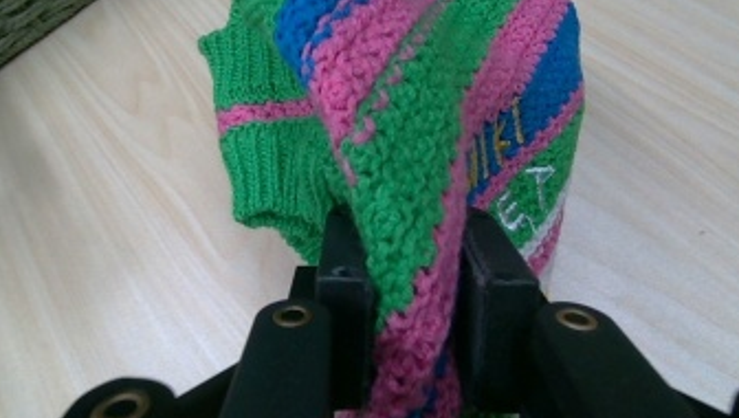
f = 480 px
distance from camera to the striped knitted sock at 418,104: 3.3 inches.
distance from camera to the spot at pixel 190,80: 10.8 inches.
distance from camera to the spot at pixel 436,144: 3.2 inches.
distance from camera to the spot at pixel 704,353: 7.0 inches.
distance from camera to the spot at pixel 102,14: 12.2 inches.
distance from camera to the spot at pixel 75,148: 10.7 inches.
